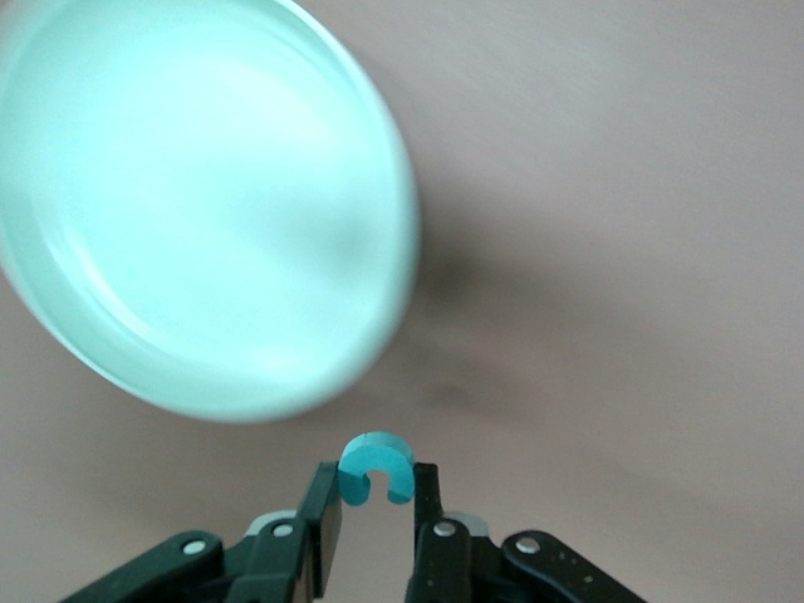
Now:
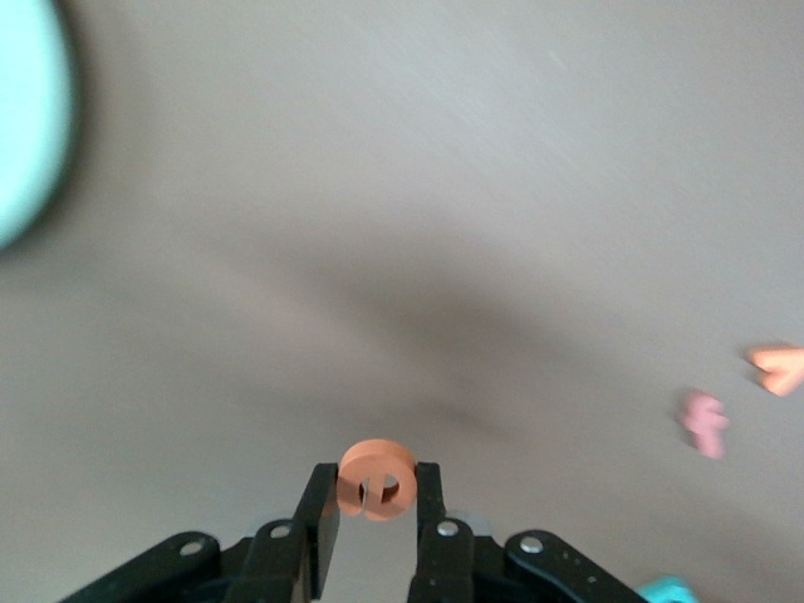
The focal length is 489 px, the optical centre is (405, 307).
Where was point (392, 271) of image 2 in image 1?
[753, 391]
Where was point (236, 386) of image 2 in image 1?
[561, 506]
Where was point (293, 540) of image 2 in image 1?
on the gripper
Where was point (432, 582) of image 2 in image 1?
on the gripper
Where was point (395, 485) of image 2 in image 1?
moved
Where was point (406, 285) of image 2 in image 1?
[767, 403]
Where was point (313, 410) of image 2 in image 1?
[644, 525]
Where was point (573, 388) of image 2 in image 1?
out of view
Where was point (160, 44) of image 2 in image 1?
[505, 178]
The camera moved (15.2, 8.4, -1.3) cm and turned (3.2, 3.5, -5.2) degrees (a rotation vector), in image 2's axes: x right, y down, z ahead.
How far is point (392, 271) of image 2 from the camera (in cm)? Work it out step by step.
Same point in image 1: (753, 391)
Lens distortion: small
Without the rotation = (753, 391) rotated by (-3.2, -3.5, 5.2) degrees = (704, 445)
Shift in x = 704 − 392 = 312 px
Pixels from centre = 704 − 405 = 299 px
Depth = (focal length × move right − pixels from centre × move ahead) ÷ shift = (489 × 15.2 − 299 × (-1.3)) ÷ 312 = (7432.8 − (-388.7)) ÷ 312 = 7821.5 ÷ 312 = 25.1 cm
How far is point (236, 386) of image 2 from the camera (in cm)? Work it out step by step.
Same point in image 1: (561, 506)
Lens distortion: small
Without the rotation = (561, 506) rotated by (-3.2, -3.5, 5.2) degrees = (512, 547)
Shift in x = 512 − 236 = 276 px
Pixels from centre = 512 − 405 = 107 px
Depth = (focal length × move right − pixels from centre × move ahead) ÷ shift = (489 × 15.2 − 107 × (-1.3)) ÷ 276 = (7432.8 − (-139.1)) ÷ 276 = 7571.9 ÷ 276 = 27.4 cm
